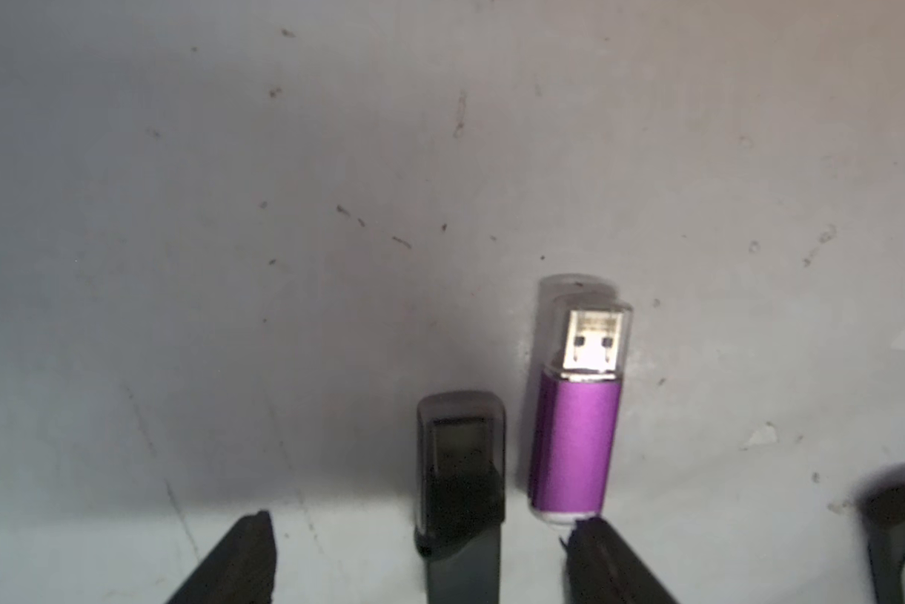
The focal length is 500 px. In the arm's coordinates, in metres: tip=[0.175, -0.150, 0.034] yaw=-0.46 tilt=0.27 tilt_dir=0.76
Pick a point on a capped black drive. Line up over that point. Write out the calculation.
Capped black drive: at (461, 504)
Spot straight below the gripper: (423, 497)
Offset right in the picture ≈ 0.008 m
Offset up in the picture ≈ -0.001 m
Picture right, in the arm's axes = (cos(yaw), sin(yaw)) = (cos(-0.46), sin(-0.46)) = (0.896, -0.444)
Picture up, in the arm's axes = (-sin(yaw), cos(yaw)) = (0.444, 0.896)
Move = offset right × picture right + offset up × picture up = 0.008 × (0.896, -0.444) + (-0.001) × (0.444, 0.896) = (0.007, -0.004) m
New position = tip + move = (0.175, -0.150) + (0.007, -0.004) = (0.182, -0.154) m
Length of the move = √(0.007² + (-0.004)²) = 0.008 m
Lined up to begin with (within 0.02 m)? 0.008 < 0.02, so yes
